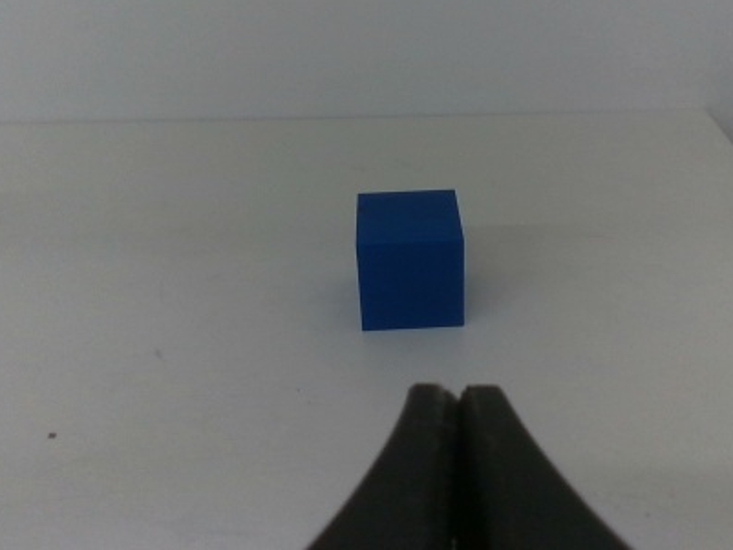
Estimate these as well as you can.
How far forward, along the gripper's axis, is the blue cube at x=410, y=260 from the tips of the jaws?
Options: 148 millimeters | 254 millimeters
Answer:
254 millimeters
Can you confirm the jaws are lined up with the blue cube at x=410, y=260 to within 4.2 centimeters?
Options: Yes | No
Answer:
No
